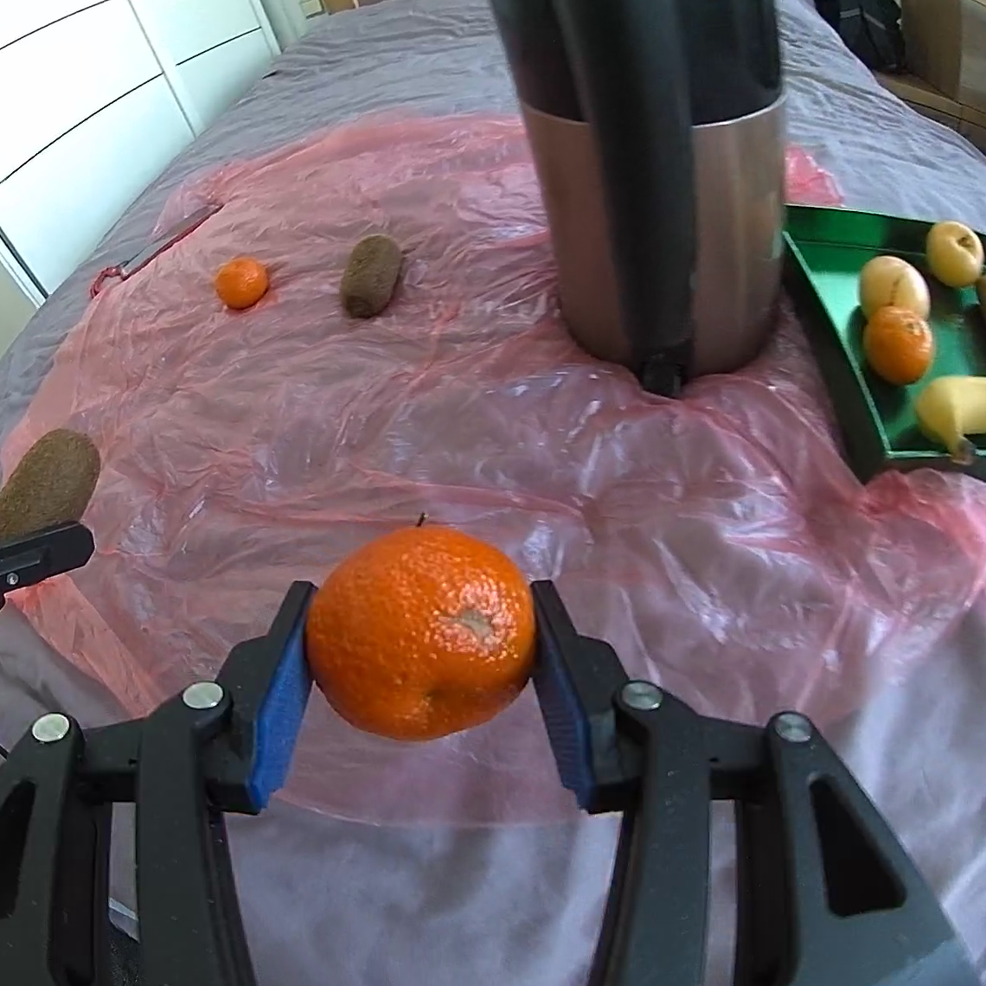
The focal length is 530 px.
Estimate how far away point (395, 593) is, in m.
0.095
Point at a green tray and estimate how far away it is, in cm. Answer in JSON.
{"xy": [836, 344], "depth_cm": 20.6}
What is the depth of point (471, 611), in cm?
9.3
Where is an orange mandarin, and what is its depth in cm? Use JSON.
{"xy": [424, 631], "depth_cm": 9.0}
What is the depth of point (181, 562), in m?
0.268
